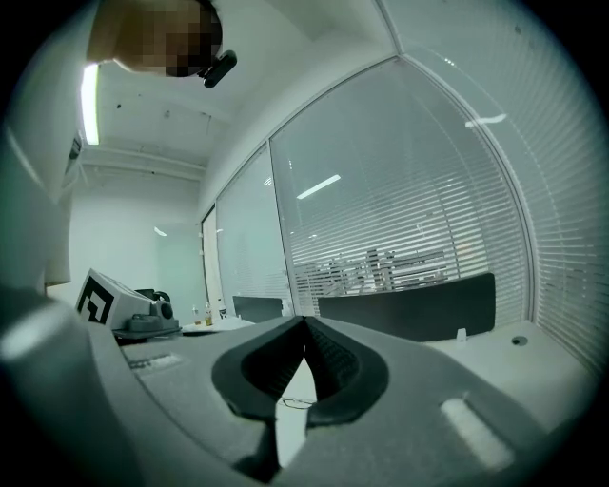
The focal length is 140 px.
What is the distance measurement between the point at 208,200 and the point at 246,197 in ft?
3.709

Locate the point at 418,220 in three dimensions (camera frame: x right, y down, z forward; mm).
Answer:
(441, -91, 481)

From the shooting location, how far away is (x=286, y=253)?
2.916 ft

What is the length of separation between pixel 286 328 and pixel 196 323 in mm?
1637

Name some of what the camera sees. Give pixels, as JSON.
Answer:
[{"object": "glasses", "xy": [298, 404]}]

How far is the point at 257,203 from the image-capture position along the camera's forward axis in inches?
43.60

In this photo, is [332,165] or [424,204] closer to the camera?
[424,204]

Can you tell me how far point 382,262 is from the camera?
22.27 inches

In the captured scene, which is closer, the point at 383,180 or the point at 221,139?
the point at 383,180

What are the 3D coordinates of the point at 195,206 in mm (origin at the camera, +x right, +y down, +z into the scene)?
(-2015, -665, 2207)

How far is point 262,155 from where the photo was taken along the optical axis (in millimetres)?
1118

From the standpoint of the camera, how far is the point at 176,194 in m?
1.985

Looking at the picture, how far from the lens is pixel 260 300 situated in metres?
1.018

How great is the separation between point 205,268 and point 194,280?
257 millimetres

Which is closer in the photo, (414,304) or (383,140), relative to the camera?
(414,304)

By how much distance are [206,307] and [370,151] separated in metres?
1.751

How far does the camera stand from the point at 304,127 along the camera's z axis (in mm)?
837

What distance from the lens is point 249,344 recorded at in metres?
0.065
